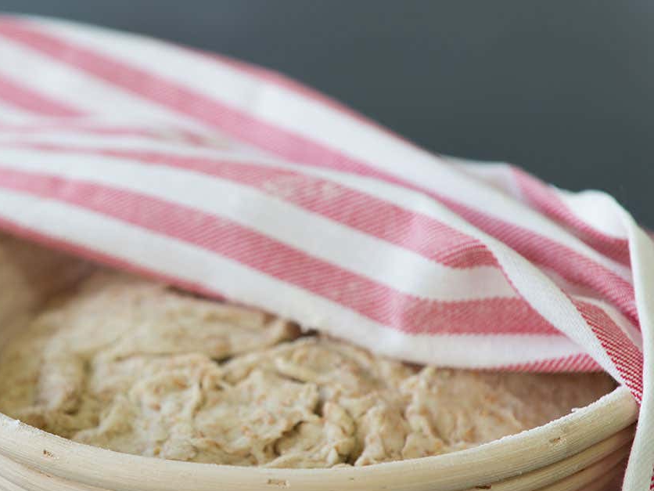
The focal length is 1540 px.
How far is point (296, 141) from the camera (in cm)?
58.5
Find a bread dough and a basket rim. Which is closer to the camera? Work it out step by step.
Bread dough: at (250, 383), depth ~ 49.5 cm
Basket rim: at (212, 475), depth ~ 40.9 cm
Comparison: 40.9 < 49.5
Answer: basket rim
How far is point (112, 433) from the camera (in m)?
0.479
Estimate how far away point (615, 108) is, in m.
0.683
